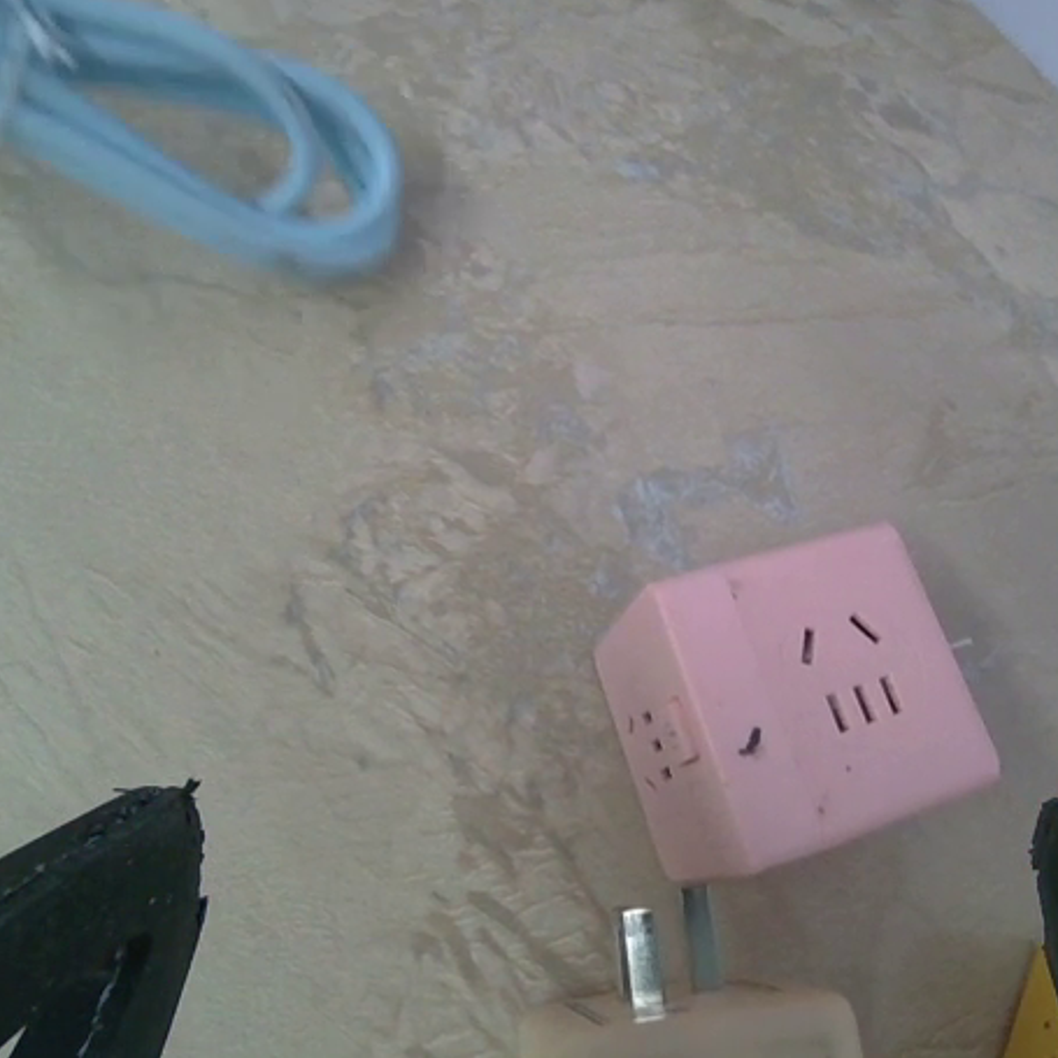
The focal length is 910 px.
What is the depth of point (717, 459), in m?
0.265
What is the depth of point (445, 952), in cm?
20.1
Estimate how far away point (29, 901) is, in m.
0.070
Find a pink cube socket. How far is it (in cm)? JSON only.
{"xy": [787, 694], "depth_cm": 17.9}
